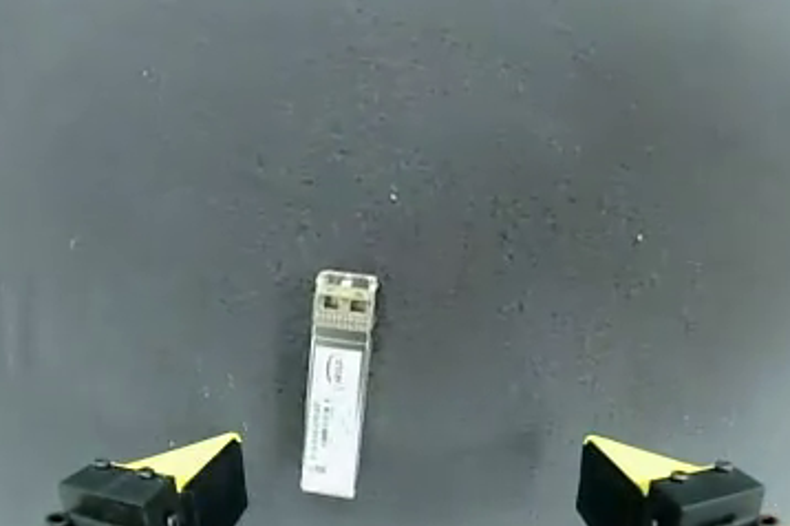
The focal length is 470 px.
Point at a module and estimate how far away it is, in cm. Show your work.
Position in the image: (338, 416)
Endpoints: (307, 381), (366, 387)
Apparent size = √((366 − 307)² + (387 − 381)²) = 59 px
Physical size ≈ 1.4 cm
Distance from the camera = focal length × physical size / apparent size = 470 × 1.4 / 59 = 11.2 cm
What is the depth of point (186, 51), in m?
0.113
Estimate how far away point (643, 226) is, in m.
0.115
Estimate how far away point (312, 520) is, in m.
0.114
